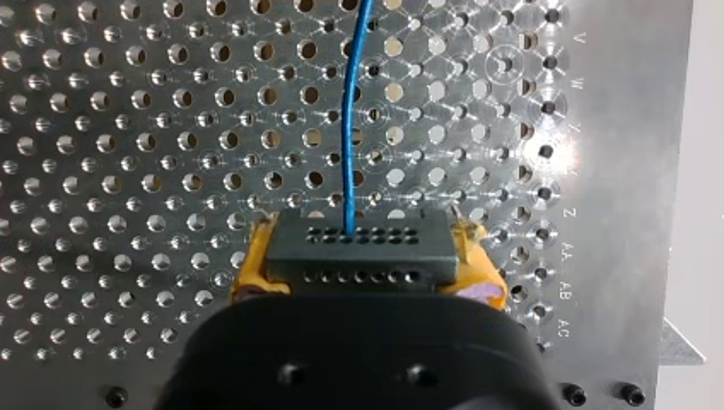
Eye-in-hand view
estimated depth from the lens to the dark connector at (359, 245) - 119 mm
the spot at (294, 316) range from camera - 84 mm
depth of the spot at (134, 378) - 277 mm
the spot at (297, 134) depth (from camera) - 246 mm
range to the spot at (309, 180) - 252 mm
